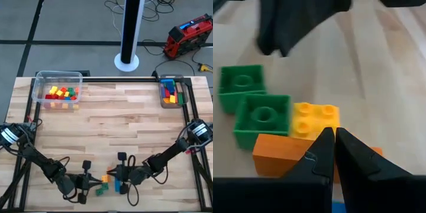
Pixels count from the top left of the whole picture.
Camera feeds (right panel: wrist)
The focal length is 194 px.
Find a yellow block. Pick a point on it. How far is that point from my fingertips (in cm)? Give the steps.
Where the fingertips would meet: pixel (338, 138), depth ≈ 10.9 cm
Yellow block: pixel (316, 118), depth ≈ 11.7 cm
Forward = object depth - fingertip depth = 11.7 - 10.9 = 0.8 cm
Right of the fingertips ≈ -1.3 cm
Down from the fingertips ≈ -1.0 cm
Total distance = sqrt(forward^2 + right^2 + down^2) = sqrt(0.8^2 + (-1.3)^2 + (-1.0)^2) = 1.8 cm
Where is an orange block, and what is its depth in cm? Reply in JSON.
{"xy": [279, 155], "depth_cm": 9.8}
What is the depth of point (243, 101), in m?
0.123
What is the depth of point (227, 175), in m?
0.112
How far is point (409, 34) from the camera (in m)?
0.278
